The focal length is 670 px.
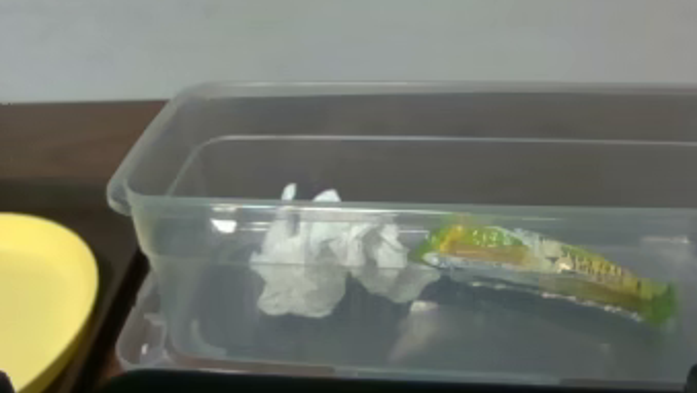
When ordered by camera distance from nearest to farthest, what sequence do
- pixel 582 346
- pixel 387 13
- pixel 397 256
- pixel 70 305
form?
pixel 397 256
pixel 582 346
pixel 70 305
pixel 387 13

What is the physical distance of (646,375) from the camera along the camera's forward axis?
1.008 feet

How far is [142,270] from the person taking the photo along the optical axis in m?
0.396

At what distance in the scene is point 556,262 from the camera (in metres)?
0.290

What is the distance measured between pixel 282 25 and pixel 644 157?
329 mm

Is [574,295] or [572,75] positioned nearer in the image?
[574,295]

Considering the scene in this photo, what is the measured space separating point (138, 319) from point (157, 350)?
0.025 meters

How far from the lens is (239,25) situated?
1.903 ft

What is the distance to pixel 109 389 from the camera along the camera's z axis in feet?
0.874

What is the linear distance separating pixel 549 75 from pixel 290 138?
0.316m

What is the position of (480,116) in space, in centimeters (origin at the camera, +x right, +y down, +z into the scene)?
(7.4, -4.5, 37.5)

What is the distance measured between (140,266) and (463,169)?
200 mm

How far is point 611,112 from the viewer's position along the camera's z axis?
367 millimetres

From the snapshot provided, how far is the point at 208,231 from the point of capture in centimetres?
28.3

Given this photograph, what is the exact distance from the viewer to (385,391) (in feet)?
0.888

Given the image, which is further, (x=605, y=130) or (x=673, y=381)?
(x=605, y=130)

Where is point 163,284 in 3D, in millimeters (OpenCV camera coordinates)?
(-86, 41, 310)

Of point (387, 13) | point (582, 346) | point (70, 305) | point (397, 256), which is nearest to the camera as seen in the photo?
point (397, 256)

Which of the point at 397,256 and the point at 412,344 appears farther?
the point at 412,344

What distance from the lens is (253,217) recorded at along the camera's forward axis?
275 mm

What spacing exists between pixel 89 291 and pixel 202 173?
0.087 metres

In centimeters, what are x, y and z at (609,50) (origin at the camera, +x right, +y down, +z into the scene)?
(23.0, -12.9, 58.9)

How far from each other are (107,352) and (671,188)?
319 millimetres
